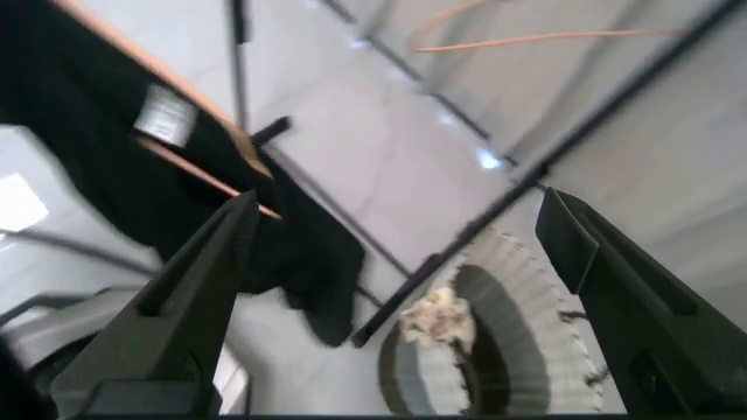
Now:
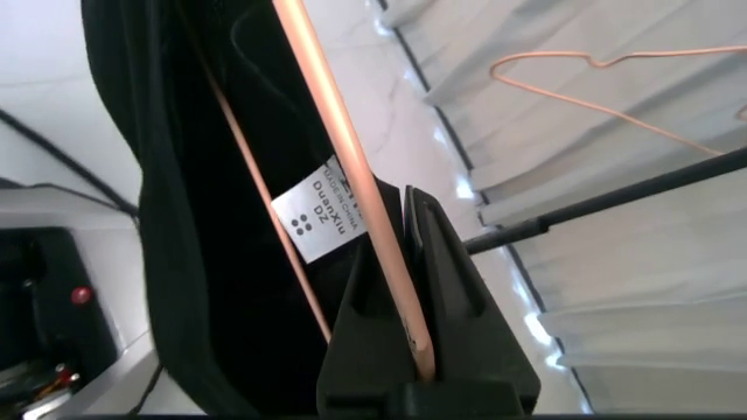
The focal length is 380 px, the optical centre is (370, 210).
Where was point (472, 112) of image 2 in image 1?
[468, 85]
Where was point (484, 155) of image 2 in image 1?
[496, 120]
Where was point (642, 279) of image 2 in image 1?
[707, 184]
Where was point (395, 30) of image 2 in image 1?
[368, 39]
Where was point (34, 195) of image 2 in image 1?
[98, 302]
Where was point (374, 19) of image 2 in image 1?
[344, 37]
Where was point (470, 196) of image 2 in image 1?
[496, 164]
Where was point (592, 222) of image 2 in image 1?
[628, 145]
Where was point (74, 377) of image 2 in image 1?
out of view
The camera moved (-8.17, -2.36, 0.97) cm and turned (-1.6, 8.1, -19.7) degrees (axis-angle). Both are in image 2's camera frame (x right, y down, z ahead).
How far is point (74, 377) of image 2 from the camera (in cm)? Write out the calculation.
In image 1: out of view, so can't triangulate
Depth: about 71.8 cm
